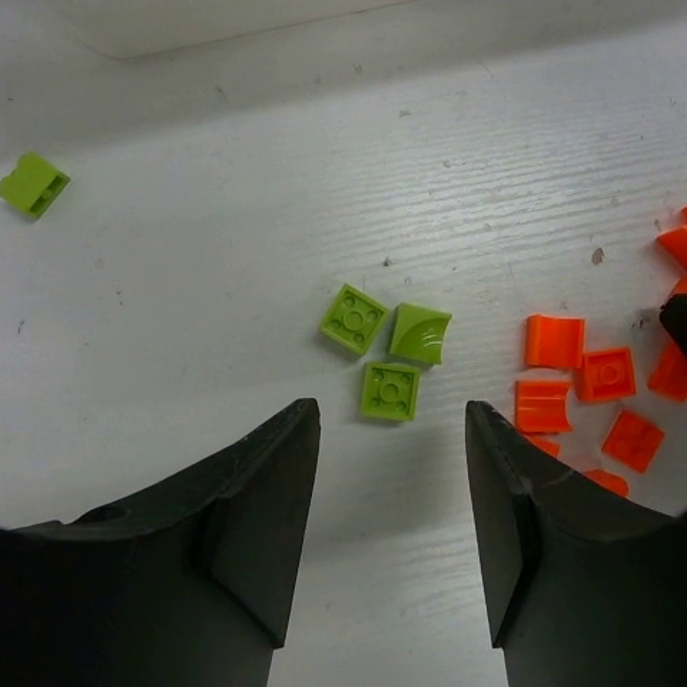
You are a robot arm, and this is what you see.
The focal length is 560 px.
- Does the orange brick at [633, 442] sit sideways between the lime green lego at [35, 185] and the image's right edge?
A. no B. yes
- B.
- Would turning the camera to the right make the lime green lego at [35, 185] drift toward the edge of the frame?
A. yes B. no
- A.
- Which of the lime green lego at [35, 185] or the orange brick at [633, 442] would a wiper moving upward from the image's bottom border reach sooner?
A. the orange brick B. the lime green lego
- A.
